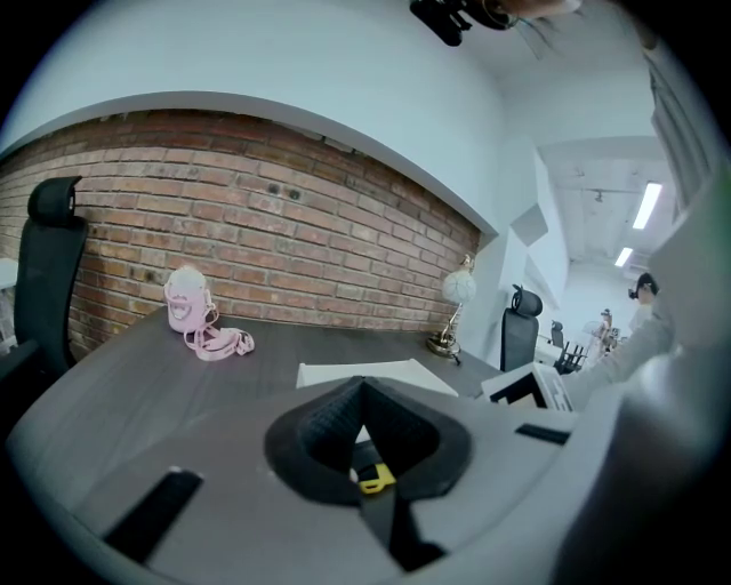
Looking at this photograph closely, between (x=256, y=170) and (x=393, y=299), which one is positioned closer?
(x=256, y=170)

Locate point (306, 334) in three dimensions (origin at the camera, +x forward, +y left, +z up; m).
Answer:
(0.546, 0.194, -0.140)

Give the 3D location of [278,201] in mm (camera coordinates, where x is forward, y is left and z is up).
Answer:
(491, 284, 296)

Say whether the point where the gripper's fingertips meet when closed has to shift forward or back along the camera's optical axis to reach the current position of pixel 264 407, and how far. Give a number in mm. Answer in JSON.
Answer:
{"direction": "back", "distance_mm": 52}

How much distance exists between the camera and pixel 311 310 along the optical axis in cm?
61.6

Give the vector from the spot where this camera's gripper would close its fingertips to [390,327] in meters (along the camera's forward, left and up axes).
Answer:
(0.684, -0.108, -0.112)

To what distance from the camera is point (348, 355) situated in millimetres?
482

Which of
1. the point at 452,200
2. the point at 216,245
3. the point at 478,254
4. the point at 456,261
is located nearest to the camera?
the point at 216,245

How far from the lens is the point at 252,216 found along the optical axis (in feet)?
1.534

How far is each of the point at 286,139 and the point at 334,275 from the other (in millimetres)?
521

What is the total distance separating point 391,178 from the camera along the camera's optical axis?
0.643 m

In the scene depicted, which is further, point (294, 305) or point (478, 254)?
point (478, 254)

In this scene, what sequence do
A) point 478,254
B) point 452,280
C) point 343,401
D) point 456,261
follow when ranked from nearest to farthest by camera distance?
point 343,401, point 452,280, point 456,261, point 478,254

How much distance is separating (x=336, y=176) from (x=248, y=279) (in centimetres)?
47.1

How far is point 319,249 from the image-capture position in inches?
23.06

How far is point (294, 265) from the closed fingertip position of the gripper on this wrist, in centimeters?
53.4

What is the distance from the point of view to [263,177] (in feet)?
1.480

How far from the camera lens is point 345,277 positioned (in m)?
0.649

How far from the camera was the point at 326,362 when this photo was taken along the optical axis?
1.376ft

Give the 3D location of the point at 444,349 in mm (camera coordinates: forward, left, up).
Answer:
(641, -321, -230)

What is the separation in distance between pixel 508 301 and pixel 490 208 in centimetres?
59.9

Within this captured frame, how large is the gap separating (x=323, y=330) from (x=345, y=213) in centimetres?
43.9

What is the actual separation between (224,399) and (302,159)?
69.2 centimetres

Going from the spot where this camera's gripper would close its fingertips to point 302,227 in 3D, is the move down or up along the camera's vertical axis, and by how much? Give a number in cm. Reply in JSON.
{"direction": "up", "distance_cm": 27.1}

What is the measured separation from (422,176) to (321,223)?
435mm

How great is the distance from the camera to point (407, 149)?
0.497 meters

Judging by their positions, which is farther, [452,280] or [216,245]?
[452,280]
